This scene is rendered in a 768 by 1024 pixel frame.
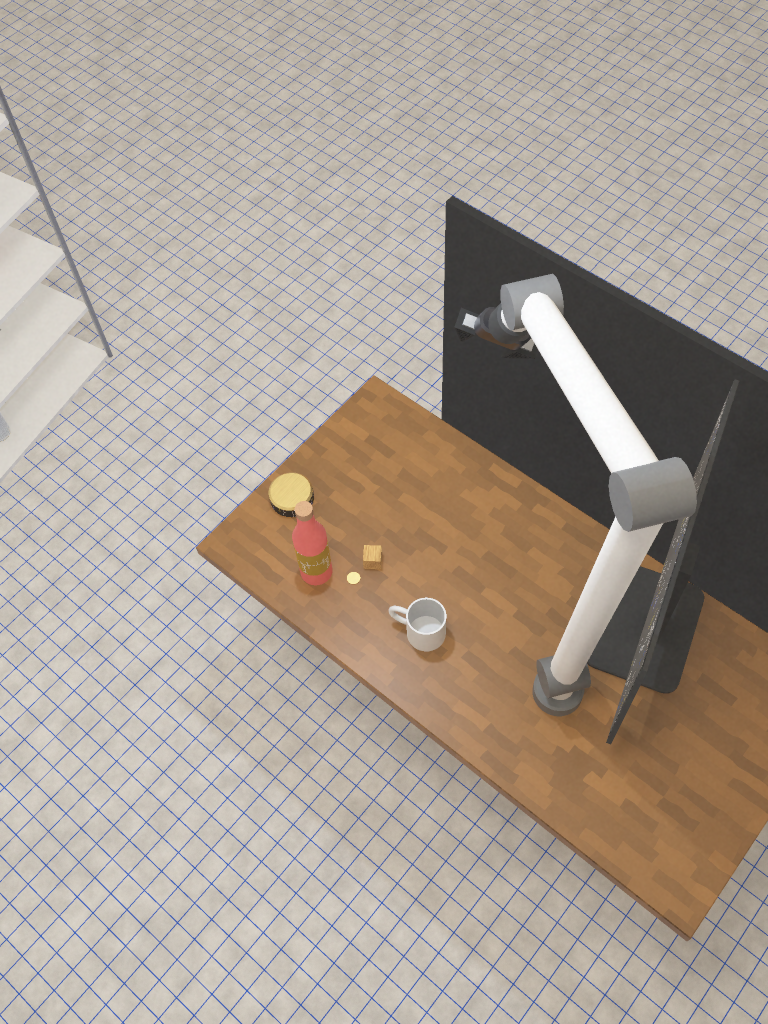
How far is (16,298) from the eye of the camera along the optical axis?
8.785ft

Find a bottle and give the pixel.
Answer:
(311, 546)

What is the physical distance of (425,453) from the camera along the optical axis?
2.055 meters

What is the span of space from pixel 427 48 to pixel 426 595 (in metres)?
2.655

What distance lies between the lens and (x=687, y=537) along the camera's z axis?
4.870 feet

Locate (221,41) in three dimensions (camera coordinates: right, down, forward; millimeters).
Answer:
(-605, -1752, 3866)

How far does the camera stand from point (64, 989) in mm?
2264

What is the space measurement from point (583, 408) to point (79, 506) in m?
1.976

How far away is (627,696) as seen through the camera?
59.20 inches

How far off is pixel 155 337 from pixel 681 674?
6.571 feet

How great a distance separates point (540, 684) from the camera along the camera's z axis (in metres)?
1.771

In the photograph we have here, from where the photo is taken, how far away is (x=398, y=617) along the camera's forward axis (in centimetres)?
185.3

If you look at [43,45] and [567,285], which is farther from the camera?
[43,45]

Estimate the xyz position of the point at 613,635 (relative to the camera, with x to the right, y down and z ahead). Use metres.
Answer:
(0.406, 0.219, 1.837)

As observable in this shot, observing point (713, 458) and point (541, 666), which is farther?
point (541, 666)

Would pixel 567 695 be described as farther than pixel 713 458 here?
Yes

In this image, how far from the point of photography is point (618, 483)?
1098 millimetres

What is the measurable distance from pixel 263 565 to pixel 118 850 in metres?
0.914

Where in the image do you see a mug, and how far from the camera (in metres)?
(423,623), 1.869 metres
